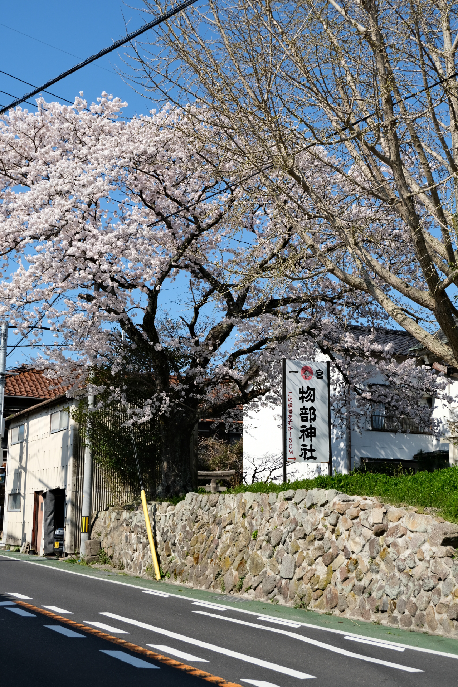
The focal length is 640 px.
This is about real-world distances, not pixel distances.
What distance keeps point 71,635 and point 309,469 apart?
17872 millimetres

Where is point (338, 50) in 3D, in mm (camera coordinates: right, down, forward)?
(1601, -4280, 9391)

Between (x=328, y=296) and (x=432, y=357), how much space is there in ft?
18.3

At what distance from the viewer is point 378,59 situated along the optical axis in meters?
9.29

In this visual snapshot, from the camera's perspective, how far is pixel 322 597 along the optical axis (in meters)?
10.8

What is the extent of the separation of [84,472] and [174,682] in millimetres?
16193

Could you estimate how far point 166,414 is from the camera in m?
17.8

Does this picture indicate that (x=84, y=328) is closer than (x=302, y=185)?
No

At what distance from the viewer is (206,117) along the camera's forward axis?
1162 centimetres

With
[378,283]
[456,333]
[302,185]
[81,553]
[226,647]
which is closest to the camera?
[226,647]

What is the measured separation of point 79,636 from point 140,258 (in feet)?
32.9

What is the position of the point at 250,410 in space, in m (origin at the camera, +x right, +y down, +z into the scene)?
(0.91, 2.86, 27.41)

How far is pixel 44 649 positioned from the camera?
6566mm

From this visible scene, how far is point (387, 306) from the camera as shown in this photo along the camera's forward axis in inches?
385

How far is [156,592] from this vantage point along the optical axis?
1281 centimetres

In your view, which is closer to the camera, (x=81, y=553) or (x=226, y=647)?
(x=226, y=647)

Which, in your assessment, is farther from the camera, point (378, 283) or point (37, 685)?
point (378, 283)

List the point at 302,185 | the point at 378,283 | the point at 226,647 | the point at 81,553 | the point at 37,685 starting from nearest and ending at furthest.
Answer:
the point at 37,685, the point at 226,647, the point at 302,185, the point at 378,283, the point at 81,553

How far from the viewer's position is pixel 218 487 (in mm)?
21469

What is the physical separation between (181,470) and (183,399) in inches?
88.6

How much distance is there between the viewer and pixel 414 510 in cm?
983

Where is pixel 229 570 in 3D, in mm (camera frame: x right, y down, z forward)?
(11, 4745, 13469)

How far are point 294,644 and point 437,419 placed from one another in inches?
548
